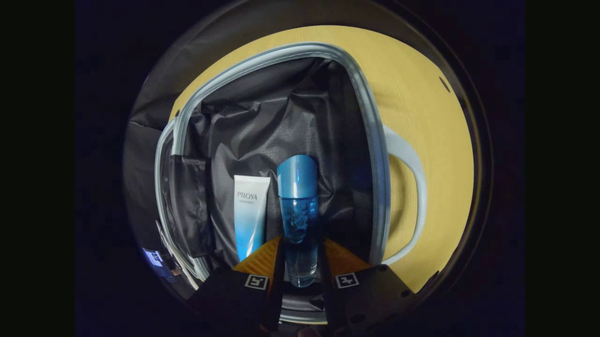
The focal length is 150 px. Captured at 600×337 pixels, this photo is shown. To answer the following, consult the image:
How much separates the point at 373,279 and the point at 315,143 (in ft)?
0.45

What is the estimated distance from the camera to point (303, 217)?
118 mm

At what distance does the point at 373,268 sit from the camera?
7.2cm

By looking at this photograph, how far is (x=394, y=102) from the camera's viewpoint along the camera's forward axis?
0.516ft

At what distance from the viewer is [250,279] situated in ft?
0.23

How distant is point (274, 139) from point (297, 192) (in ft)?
0.24

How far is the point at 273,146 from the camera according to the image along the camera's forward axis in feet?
0.50

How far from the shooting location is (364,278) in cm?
6.6

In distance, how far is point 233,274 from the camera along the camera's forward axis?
6.9 cm

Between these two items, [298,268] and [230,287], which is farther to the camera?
[298,268]

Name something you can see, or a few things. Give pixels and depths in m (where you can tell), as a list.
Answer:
- blue bottle (296, 206): 0.118 m
- white-and-blue tube (250, 215)
- pale handle (412, 196)

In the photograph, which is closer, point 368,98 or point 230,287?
point 230,287

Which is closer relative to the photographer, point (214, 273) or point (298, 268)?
point (214, 273)

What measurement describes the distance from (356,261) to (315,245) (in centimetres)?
4.4

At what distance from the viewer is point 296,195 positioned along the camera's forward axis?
0.12 meters

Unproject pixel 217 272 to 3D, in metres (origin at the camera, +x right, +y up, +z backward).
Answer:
(-0.048, -0.061, -0.067)

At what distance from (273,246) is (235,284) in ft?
0.19

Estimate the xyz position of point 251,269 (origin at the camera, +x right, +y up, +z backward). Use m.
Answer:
(-0.030, -0.064, -0.082)
